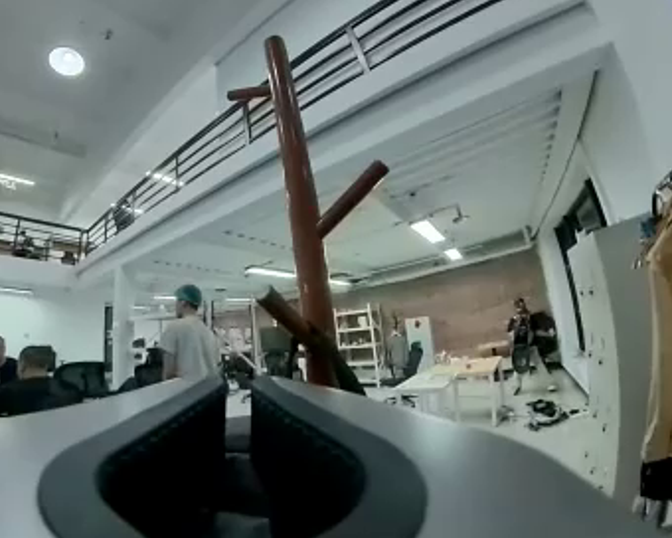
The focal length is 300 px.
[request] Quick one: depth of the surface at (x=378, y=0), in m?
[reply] 2.149 m
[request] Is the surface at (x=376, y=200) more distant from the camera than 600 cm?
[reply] No
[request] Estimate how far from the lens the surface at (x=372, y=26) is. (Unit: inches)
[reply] 83.6 in
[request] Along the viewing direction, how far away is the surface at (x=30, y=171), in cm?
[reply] 496.7 cm
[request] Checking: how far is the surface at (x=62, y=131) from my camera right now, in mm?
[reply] 4335 mm
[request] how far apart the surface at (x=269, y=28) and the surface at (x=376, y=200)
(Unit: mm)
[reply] 2441 mm
